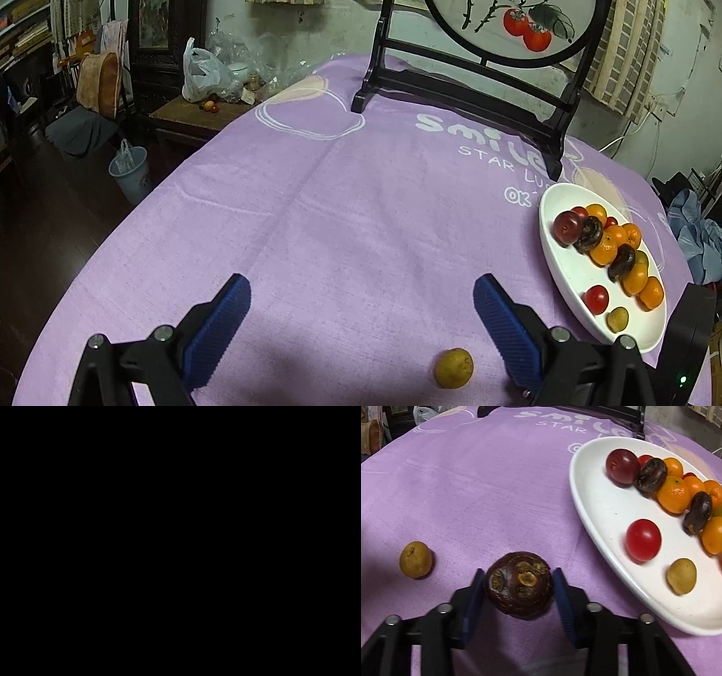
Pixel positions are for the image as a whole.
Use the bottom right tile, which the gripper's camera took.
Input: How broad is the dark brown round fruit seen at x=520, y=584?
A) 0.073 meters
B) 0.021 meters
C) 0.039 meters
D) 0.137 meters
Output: C) 0.039 meters
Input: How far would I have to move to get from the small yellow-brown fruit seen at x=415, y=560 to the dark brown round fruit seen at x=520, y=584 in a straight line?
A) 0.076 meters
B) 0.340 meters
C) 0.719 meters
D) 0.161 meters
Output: A) 0.076 meters
